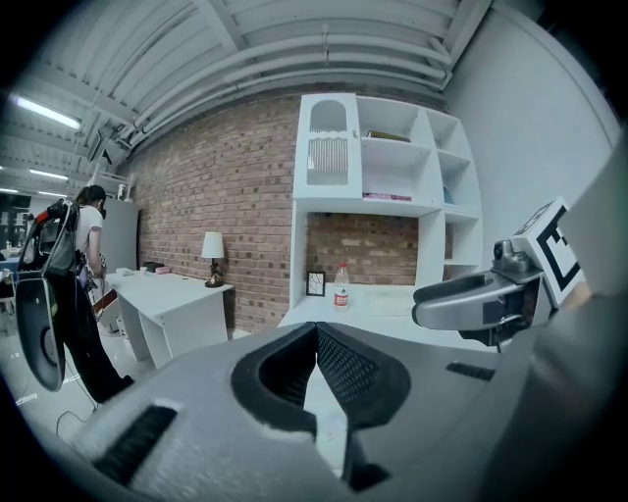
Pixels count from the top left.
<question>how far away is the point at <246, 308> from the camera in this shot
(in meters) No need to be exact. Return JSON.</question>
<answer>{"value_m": 1.03}</answer>
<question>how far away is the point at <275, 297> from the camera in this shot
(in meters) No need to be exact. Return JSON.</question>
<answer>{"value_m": 1.00}</answer>
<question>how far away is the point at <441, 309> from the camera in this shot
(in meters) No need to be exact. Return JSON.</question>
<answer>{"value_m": 0.10}</answer>
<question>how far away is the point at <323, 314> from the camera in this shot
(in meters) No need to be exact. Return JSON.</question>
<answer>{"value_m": 0.63}</answer>
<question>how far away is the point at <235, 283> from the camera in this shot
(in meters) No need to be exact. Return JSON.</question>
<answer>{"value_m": 1.03}</answer>
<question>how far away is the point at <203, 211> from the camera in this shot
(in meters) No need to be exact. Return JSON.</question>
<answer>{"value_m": 1.05}</answer>
